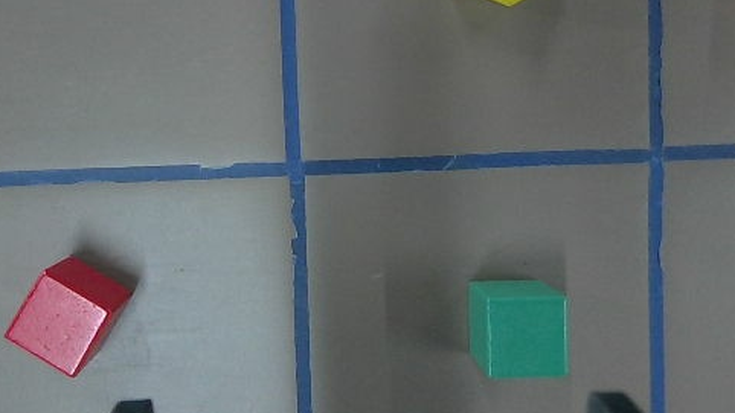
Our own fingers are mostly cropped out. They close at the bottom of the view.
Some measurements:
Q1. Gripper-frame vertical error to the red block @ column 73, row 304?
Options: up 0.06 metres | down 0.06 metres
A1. down 0.06 metres

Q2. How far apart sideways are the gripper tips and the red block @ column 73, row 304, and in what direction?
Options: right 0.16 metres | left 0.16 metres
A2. left 0.16 metres

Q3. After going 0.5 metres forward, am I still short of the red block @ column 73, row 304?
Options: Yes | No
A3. No

